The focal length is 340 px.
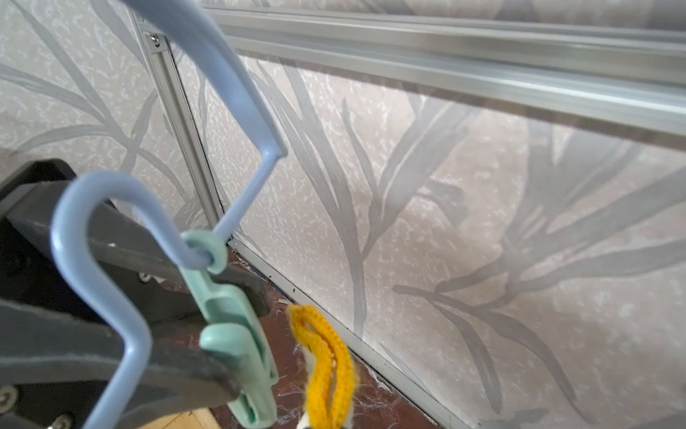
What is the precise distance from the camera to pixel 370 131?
0.332 metres

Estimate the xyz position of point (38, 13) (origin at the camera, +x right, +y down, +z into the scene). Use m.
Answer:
(-0.402, -0.245, 0.445)

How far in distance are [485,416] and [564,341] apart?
16.4 cm

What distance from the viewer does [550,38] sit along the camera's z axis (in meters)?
0.178

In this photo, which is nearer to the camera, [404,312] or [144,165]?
[404,312]

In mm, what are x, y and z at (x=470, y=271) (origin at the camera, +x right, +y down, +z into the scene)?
(119, 51, 322)

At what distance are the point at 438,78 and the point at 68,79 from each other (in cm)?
54.0

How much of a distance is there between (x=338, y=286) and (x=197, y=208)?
37.0 centimetres

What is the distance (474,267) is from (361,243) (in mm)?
146

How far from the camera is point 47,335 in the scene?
0.077 m

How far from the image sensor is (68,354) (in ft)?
0.247

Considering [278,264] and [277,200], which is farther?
[278,264]

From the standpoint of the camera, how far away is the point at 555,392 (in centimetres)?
30.9

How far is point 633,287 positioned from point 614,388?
0.308 feet

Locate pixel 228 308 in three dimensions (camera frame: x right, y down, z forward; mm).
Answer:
(-36, 28, 100)

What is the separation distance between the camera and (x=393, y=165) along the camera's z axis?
331 millimetres

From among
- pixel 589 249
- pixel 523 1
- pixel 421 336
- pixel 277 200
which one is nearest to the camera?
pixel 523 1

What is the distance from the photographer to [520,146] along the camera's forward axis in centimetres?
24.5

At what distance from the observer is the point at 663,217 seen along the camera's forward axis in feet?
0.677

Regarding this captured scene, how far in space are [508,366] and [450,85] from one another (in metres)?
0.267

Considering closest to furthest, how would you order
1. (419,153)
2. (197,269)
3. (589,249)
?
(197,269) < (589,249) < (419,153)

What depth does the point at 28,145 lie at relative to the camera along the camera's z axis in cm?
47.3

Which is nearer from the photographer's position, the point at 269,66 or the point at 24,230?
the point at 24,230
